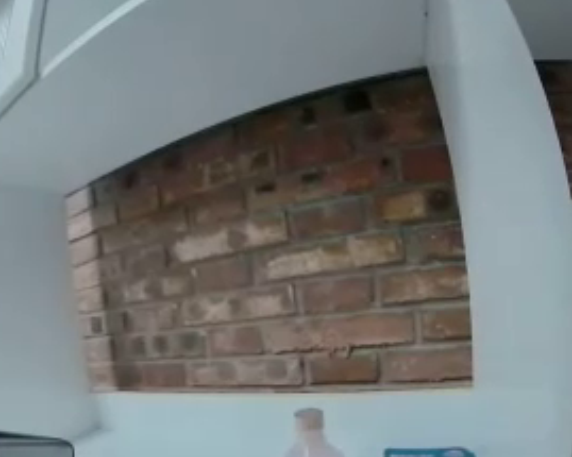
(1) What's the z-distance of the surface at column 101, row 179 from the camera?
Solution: approximately 0.678 m
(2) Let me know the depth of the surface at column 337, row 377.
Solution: approximately 0.459 m
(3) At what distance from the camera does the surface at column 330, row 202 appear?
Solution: approximately 0.508 m
